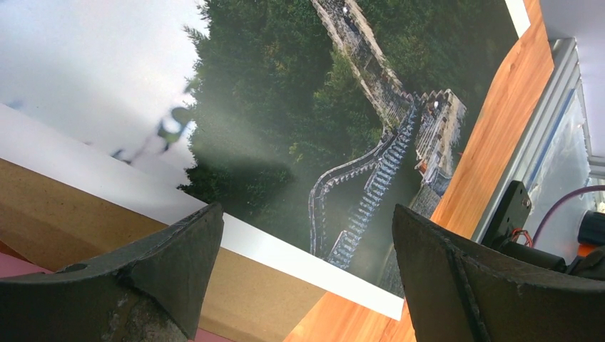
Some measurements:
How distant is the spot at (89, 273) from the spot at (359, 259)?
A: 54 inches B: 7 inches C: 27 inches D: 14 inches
B
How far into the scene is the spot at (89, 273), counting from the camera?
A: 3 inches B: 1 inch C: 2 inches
A
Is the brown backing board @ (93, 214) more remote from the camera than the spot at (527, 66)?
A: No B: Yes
A
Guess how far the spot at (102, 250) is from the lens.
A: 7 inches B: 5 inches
B
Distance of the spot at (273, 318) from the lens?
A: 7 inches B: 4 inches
A
